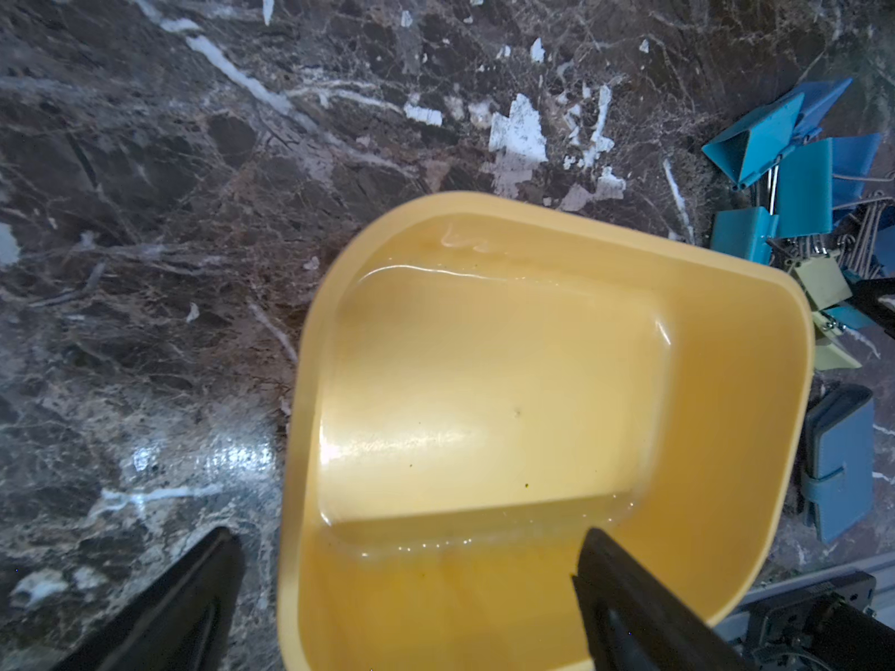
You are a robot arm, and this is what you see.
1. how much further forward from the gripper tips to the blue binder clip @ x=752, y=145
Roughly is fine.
Approx. 17 centimeters
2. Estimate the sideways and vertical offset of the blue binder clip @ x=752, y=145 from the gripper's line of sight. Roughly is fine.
19 centimeters to the right and 8 centimeters up
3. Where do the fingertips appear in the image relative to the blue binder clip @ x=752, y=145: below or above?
Below
